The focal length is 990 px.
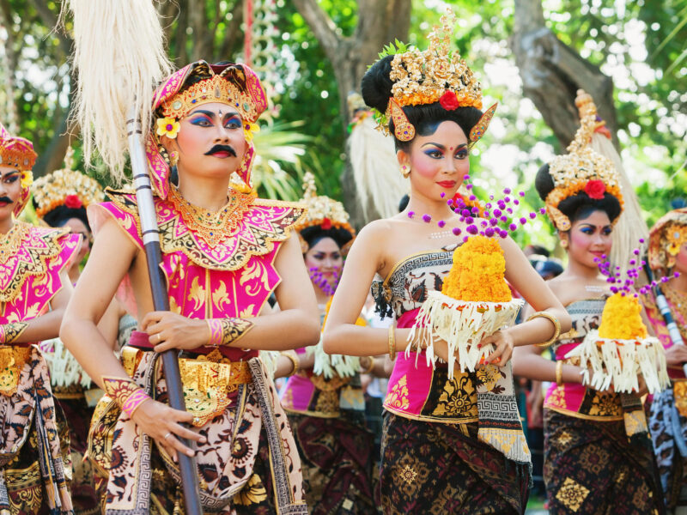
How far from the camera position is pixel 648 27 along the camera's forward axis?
10.8 m

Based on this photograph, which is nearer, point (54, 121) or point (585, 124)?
point (585, 124)

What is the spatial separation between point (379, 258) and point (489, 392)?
72 centimetres

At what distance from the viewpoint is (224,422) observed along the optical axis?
3521 millimetres

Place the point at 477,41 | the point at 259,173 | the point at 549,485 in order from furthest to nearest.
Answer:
the point at 477,41
the point at 259,173
the point at 549,485

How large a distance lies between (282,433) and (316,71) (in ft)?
35.2

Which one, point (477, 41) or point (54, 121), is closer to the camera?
point (54, 121)

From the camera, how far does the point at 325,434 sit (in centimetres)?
656

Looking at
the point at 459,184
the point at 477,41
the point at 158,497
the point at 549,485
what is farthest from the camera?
the point at 477,41

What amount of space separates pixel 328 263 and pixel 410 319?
304 centimetres

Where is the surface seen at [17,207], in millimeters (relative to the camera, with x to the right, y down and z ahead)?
(-1699, -262, 5172)

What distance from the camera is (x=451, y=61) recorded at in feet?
14.4

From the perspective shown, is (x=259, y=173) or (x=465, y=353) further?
(x=259, y=173)

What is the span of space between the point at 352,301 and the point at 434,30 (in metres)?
1.31

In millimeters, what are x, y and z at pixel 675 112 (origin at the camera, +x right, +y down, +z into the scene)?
(4067, -1773, 12156)

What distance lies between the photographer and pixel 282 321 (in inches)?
140

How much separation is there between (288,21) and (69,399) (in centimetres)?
886

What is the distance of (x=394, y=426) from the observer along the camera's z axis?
4.09 metres

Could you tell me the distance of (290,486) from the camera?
11.7ft

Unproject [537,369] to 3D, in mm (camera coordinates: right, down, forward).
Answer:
(1089, 630, 5578)

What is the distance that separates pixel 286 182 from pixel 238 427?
8501 millimetres

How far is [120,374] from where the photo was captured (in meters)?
3.38

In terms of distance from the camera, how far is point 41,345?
6.39 m
